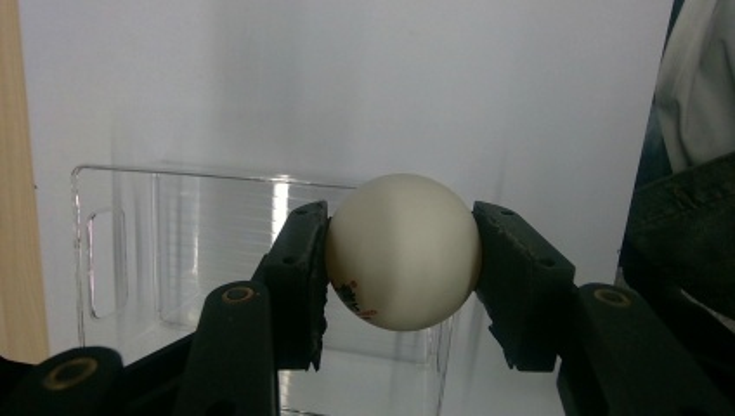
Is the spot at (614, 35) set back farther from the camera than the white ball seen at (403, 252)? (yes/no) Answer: yes
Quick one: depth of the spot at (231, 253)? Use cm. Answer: 33.1
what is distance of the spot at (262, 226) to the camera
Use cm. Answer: 32.1
